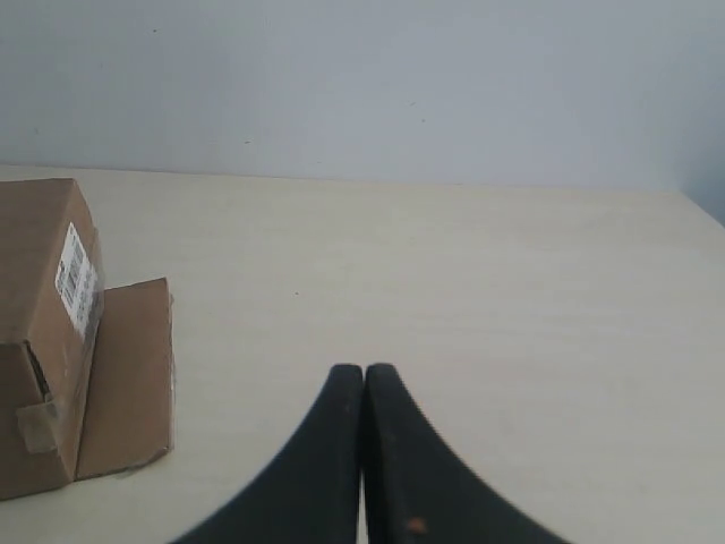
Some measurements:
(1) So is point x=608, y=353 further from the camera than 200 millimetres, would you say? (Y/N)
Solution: Y
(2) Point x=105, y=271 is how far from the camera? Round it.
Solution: Roughly 49 centimetres.
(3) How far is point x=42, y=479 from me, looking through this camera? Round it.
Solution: Approximately 30 centimetres.
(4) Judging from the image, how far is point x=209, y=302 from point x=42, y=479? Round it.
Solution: Around 19 centimetres, point to point.
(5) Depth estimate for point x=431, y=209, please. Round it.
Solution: About 63 centimetres from the camera.
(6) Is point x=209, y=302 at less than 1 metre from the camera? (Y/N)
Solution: Y
